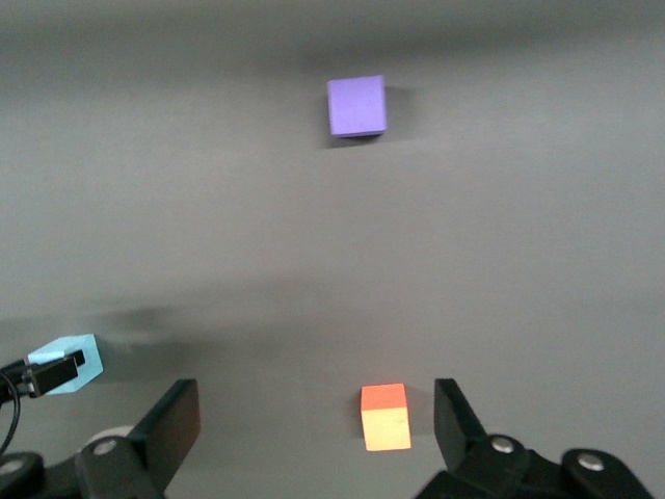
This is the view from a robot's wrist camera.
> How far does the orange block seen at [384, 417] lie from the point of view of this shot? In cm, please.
53 centimeters
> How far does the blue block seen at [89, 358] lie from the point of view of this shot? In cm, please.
59 centimeters
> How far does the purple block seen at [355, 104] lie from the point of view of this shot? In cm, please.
46 centimeters
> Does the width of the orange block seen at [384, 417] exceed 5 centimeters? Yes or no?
yes
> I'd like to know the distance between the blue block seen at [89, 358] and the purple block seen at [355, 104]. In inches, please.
21 inches
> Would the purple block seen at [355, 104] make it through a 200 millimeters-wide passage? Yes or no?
yes
